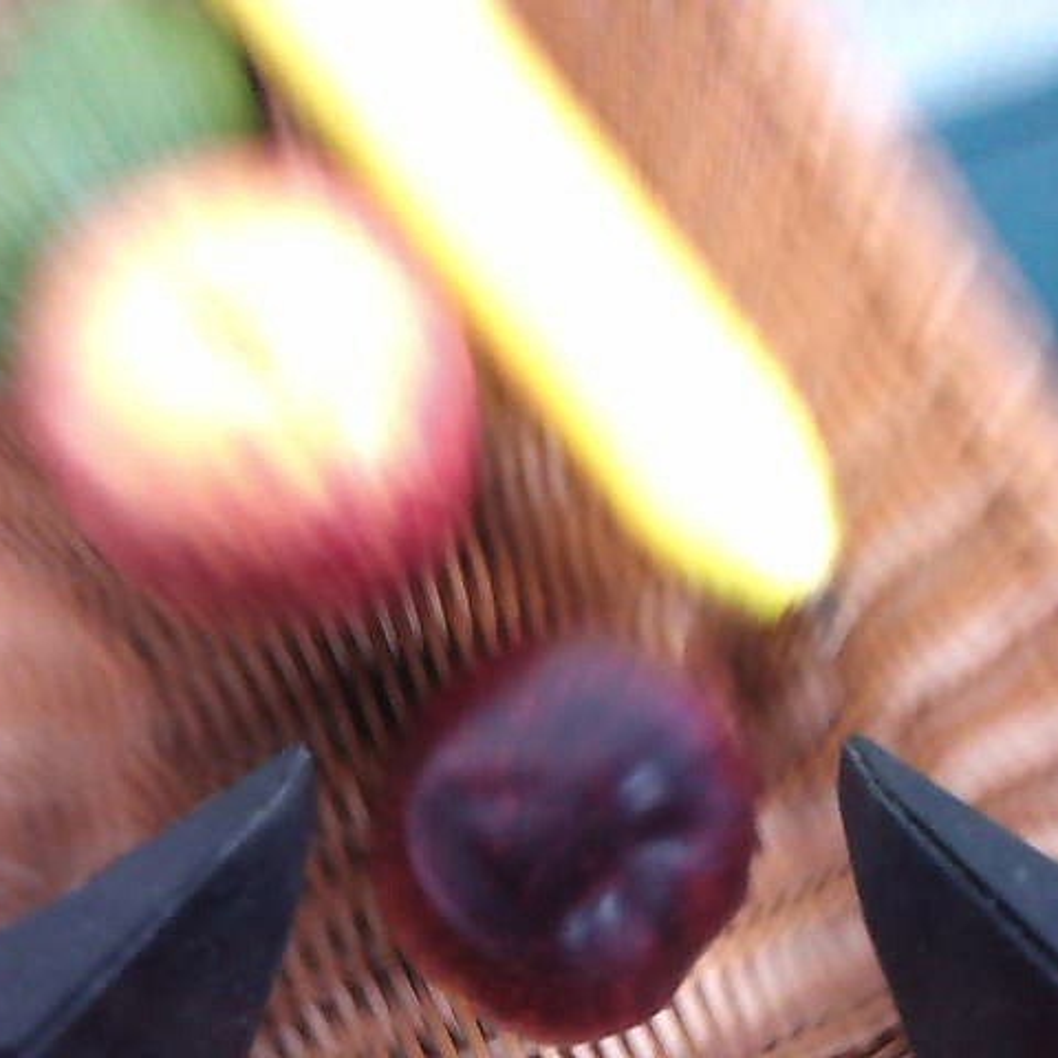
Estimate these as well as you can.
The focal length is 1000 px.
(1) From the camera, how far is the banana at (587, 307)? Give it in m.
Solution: It's about 0.187 m away.
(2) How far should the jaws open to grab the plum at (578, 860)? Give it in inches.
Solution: Probably around 2.0 in.
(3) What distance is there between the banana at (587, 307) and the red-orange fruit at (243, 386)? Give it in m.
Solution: Roughly 0.067 m in a straight line.
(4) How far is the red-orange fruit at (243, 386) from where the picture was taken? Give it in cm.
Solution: The red-orange fruit at (243, 386) sits about 15.0 cm away.
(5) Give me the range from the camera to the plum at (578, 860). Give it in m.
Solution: It's about 0.136 m away.
